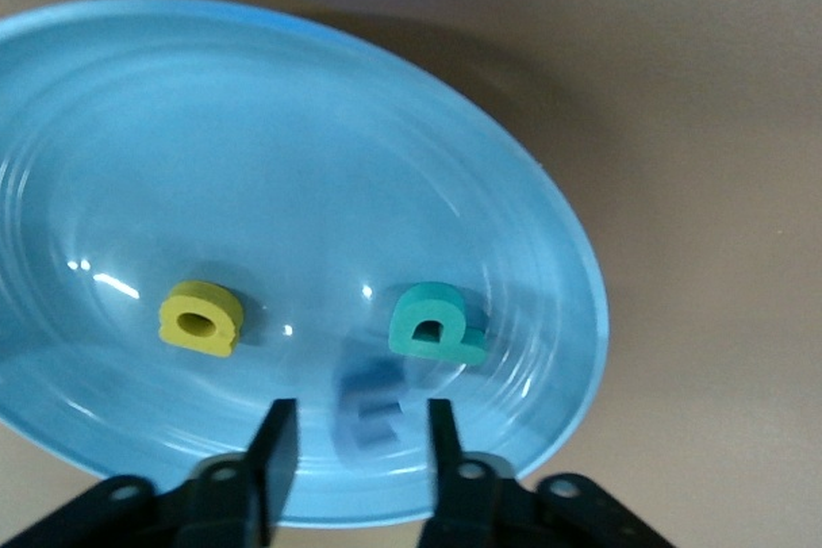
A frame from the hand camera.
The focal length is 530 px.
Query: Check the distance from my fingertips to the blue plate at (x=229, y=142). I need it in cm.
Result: 9.5 centimeters.
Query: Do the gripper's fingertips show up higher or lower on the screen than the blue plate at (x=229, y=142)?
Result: Lower.
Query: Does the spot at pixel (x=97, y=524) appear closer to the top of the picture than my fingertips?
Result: No.
